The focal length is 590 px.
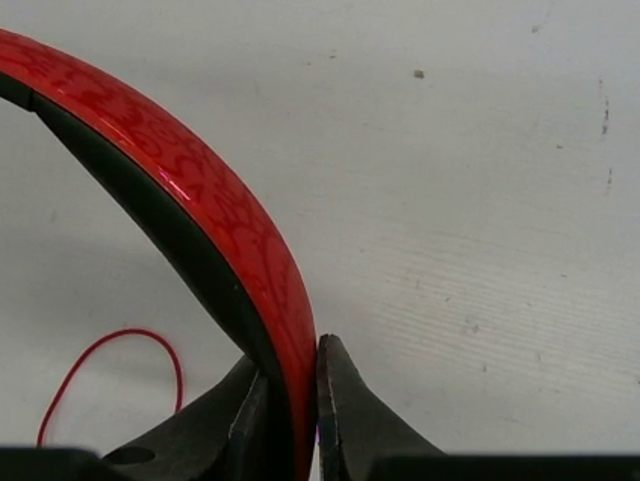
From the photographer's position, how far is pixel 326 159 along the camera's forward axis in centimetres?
37.0

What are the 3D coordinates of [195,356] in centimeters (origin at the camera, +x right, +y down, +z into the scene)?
(-7.6, 7.1, 36.0)

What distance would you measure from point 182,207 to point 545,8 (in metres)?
0.33

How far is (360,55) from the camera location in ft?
1.25

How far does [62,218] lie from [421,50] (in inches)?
10.04

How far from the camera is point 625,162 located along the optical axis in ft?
1.11

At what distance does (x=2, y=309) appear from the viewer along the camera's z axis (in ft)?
1.28

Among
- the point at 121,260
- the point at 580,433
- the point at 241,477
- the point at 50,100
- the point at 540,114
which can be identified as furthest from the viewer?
the point at 121,260

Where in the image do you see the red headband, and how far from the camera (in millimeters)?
(191, 185), 108 millimeters

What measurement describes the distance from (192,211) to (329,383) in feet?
0.13

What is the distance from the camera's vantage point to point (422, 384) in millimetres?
334

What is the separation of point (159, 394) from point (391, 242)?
169 millimetres

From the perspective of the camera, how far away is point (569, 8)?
1.189 ft

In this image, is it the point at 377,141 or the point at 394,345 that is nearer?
the point at 394,345

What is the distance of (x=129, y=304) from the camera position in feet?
1.23

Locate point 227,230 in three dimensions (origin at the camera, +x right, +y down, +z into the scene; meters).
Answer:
(-0.017, -0.002, 0.110)

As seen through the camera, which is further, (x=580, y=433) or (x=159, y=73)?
(x=159, y=73)

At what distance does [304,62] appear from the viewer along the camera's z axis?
1.263 feet
